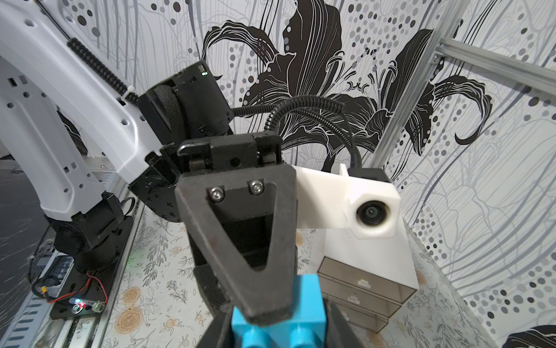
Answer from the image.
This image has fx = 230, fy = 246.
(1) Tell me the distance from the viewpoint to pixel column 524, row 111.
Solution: 18.4 in.
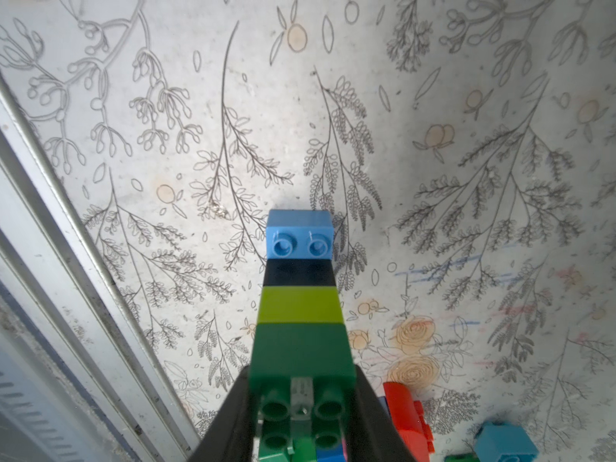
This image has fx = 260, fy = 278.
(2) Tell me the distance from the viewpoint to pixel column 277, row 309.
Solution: 3.8 in.
